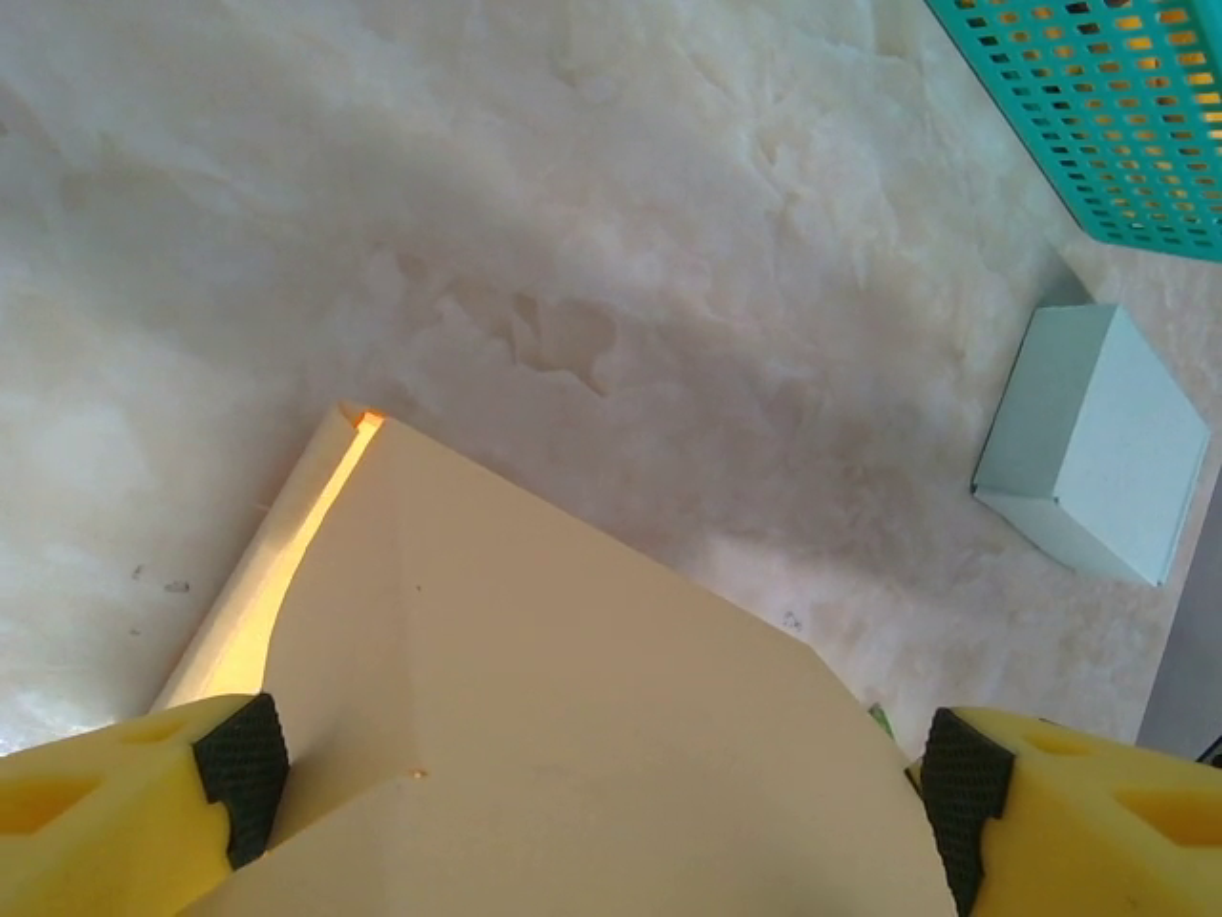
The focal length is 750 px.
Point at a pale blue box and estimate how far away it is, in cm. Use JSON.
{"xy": [1096, 447], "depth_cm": 36.3}
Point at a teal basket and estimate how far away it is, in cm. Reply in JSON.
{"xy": [1104, 85], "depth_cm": 29.0}
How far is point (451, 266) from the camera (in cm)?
21.2
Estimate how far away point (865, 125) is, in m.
0.298
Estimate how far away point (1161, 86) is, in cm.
27.5
